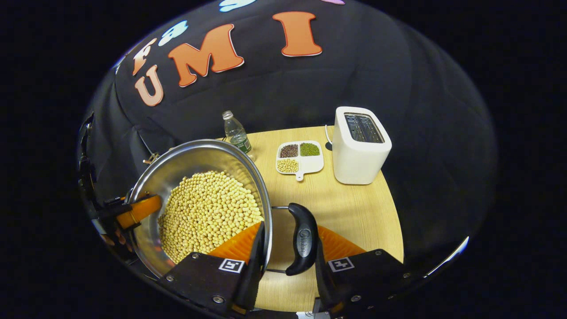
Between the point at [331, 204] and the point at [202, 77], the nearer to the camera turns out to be the point at [331, 204].
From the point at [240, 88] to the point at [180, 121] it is thirty-six centimetres.
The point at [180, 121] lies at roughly fifty-two centimetres from the camera.
